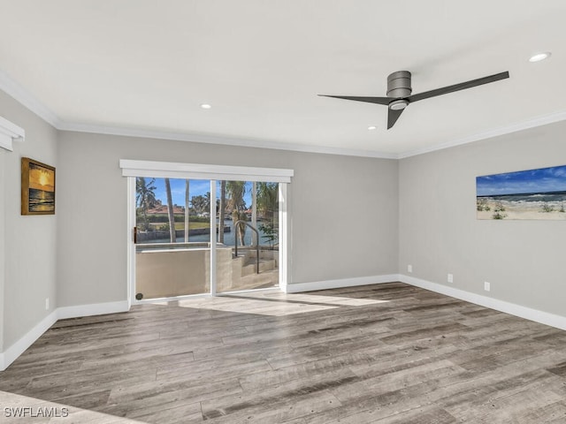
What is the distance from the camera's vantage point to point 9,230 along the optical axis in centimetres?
263

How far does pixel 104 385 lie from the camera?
7.78 feet

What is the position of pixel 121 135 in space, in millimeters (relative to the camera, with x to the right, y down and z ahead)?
(-2171, -1029, 4051)

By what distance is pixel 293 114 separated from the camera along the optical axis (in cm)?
343

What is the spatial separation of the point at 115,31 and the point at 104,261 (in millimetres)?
3051

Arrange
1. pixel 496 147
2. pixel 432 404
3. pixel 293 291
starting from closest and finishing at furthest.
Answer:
pixel 432 404 < pixel 496 147 < pixel 293 291

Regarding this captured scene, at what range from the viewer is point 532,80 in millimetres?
2568

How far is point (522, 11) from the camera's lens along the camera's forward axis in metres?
1.67

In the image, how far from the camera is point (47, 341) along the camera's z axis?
3139 mm

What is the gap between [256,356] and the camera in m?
2.84

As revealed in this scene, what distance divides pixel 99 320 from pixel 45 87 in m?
2.68

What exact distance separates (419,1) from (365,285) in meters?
4.62

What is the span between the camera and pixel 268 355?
112 inches

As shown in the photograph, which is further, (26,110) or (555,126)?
(555,126)

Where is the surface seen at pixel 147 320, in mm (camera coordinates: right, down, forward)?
(-1696, 1354, 3764)

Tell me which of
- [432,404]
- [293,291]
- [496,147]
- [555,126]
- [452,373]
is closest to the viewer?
[432,404]

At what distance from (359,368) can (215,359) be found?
1.30m

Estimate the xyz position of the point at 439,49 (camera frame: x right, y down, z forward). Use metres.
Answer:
(1.07, -1.12, 2.06)

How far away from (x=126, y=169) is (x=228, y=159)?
1.40 metres

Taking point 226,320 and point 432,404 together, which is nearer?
point 432,404

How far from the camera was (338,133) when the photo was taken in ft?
14.1

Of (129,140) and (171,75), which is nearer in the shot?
(171,75)

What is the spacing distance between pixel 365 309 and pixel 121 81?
387 centimetres
